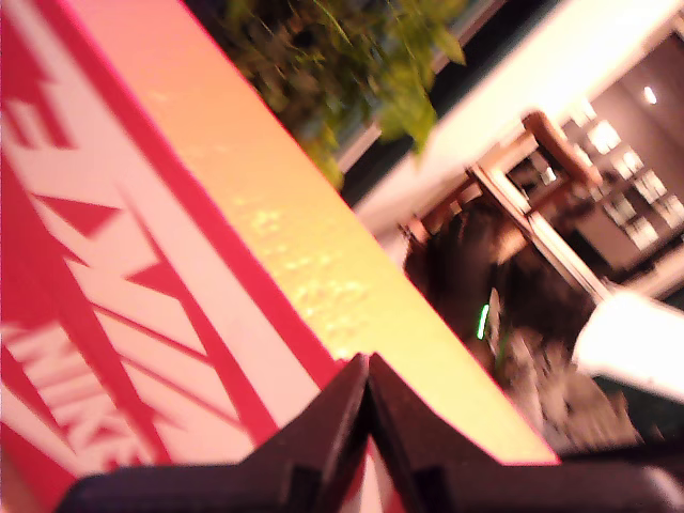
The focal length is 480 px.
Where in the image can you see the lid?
(119, 321)

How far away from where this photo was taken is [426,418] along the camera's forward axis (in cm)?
9.4

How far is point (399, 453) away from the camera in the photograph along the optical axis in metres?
0.08

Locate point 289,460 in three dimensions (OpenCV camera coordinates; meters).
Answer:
(-0.011, 0.031, 0.079)

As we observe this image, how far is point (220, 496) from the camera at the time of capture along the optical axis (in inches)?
2.12

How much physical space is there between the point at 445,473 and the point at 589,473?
0.02 m

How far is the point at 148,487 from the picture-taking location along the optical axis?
55mm

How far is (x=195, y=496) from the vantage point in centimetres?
5.4

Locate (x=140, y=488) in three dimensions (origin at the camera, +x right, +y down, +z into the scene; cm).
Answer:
(-2.4, 2.5, 5.5)

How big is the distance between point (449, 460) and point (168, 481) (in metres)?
0.04

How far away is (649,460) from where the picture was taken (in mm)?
462

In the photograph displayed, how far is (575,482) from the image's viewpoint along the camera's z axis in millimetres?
54

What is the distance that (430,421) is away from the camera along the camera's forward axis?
0.303 ft

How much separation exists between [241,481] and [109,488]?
0.01 m
